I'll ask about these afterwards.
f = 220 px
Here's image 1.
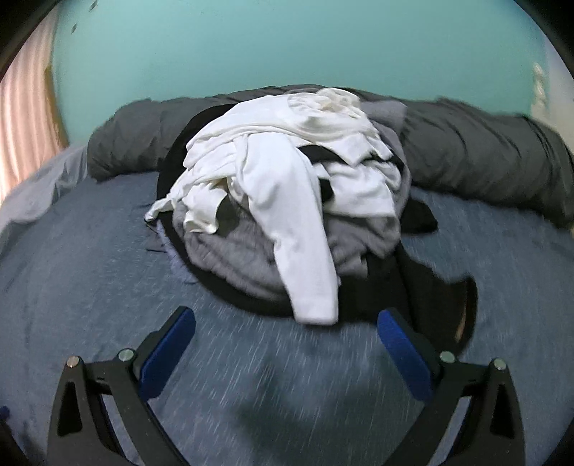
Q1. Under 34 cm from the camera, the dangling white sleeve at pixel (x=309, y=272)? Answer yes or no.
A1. Yes

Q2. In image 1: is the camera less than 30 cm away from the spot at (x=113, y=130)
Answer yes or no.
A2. No

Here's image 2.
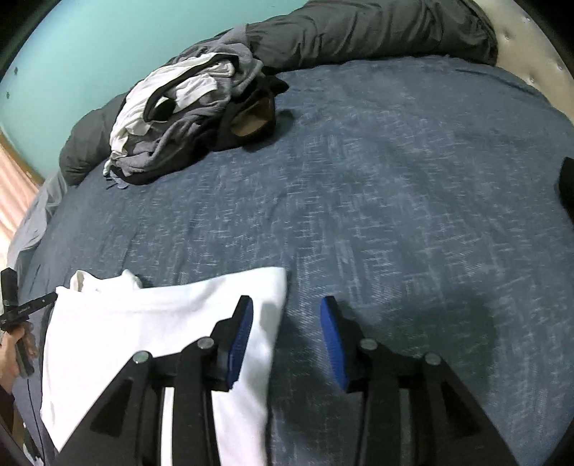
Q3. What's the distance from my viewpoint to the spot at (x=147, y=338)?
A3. Approximately 14.5 cm

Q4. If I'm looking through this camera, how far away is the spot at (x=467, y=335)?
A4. Approximately 9.2 cm

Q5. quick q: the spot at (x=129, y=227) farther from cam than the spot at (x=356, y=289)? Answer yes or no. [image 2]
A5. Yes

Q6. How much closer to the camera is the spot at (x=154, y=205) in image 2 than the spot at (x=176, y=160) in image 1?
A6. 14.8 cm

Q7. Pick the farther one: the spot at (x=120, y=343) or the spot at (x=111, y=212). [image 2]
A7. The spot at (x=111, y=212)

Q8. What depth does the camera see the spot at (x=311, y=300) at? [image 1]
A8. Approximately 19.5 cm

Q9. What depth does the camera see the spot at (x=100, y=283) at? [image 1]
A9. Approximately 25.5 cm

